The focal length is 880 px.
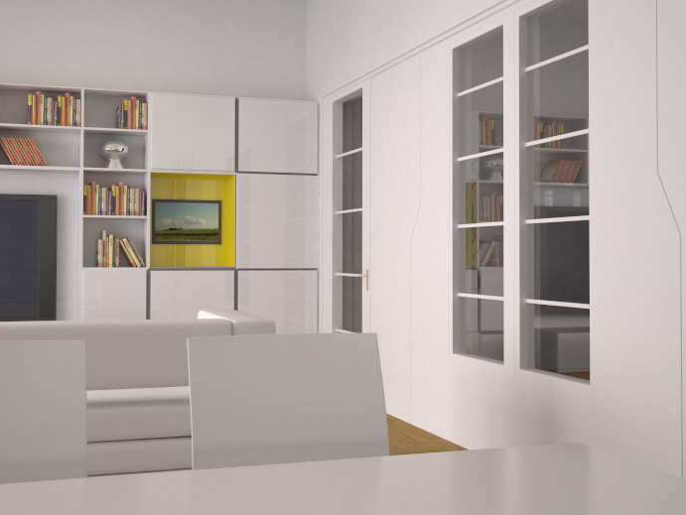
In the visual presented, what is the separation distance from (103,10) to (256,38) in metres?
1.37

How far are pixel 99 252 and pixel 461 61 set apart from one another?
3.46m

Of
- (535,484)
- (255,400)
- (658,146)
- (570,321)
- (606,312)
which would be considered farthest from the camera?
(570,321)

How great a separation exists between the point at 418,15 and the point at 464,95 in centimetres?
83

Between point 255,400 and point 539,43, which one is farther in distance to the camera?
point 539,43

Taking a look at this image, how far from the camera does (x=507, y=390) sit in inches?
186

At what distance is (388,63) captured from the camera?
6.20 meters

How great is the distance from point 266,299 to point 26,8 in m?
3.18

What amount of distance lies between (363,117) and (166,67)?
206 cm

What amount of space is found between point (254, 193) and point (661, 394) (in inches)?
179

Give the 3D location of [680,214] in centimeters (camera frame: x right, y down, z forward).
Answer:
(132, -17, 350)

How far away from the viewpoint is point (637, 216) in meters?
3.74

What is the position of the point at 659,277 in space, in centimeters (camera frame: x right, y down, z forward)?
(128, 8, 361)

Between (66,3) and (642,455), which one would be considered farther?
(66,3)

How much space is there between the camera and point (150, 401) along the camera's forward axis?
141 inches

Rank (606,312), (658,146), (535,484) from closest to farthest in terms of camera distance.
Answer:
(535,484)
(658,146)
(606,312)

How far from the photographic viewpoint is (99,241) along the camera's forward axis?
7140 millimetres

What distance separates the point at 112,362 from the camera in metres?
3.43

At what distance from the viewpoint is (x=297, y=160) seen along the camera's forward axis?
302 inches

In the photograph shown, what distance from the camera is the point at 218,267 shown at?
7445 millimetres

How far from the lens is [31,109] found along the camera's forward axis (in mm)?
6971

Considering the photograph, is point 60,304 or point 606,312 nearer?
point 606,312

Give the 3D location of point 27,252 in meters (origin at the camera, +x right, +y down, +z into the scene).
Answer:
(-2.58, -0.04, 7.11)
